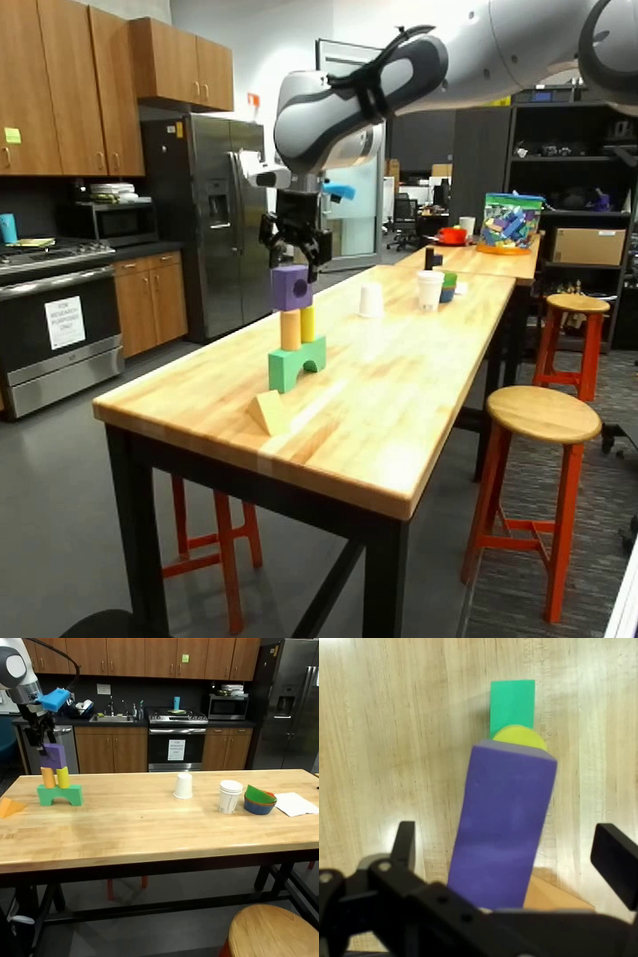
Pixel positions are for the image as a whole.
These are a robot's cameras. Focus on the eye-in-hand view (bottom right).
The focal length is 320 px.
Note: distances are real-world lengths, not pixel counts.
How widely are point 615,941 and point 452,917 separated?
0.04 m

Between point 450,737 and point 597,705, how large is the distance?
0.16 m

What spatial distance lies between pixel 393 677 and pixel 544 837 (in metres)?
0.25

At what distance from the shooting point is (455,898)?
0.09 metres

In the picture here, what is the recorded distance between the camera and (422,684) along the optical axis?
1.171ft

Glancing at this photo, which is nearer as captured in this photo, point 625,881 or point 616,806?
point 625,881

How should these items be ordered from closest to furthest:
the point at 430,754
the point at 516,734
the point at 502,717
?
1. the point at 516,734
2. the point at 502,717
3. the point at 430,754

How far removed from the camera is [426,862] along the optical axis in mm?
407

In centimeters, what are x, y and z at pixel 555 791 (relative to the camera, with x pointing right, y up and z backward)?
(8.5, 0.7, -37.2)

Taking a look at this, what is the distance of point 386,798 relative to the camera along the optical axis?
39.2 centimetres

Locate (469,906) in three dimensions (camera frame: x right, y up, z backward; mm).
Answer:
(-3, -29, -87)

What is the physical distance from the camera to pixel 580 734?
356 mm

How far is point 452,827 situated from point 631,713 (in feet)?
0.74

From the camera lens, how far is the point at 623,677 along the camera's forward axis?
340 millimetres

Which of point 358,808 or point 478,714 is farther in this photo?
point 358,808

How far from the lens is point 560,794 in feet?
1.22

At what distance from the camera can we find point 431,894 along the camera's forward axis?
0.297 feet
